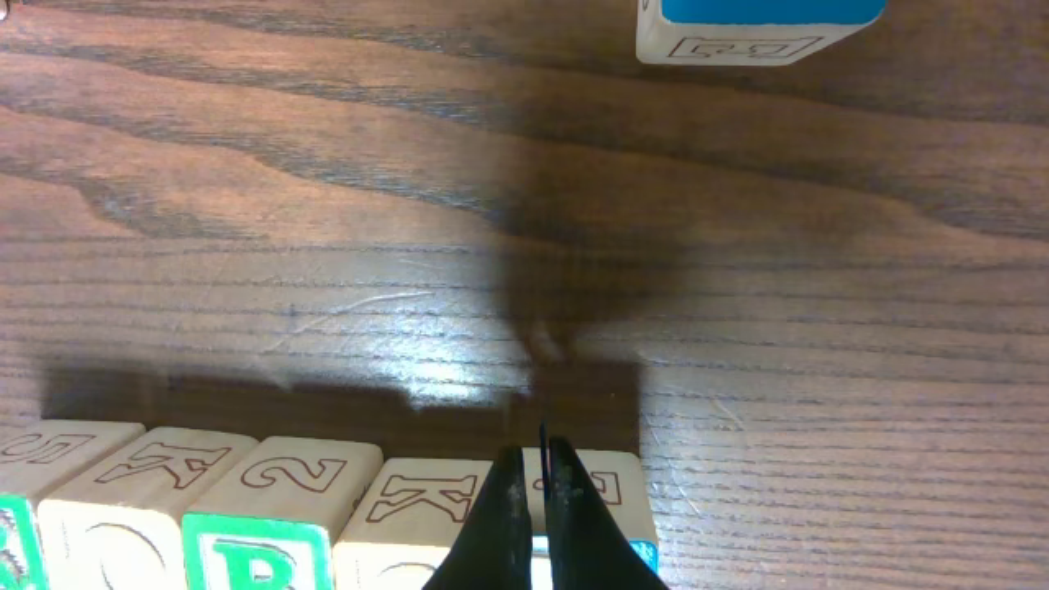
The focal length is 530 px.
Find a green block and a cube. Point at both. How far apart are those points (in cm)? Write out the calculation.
Green block: at (249, 554), depth ≈ 10.0 cm
Cube: at (264, 523), depth ≈ 9.9 cm
Offset in the image plane ≈ 0.7 cm
Depth offset = 10.0 - 9.9 = 0.1 cm
Straight-line distance = √(offset in the image plane² + depth offset²) = √(0.7² + 0.1²) = 0.7 cm
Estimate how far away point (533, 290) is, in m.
0.12
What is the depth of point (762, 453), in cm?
11.7
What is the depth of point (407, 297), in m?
0.12
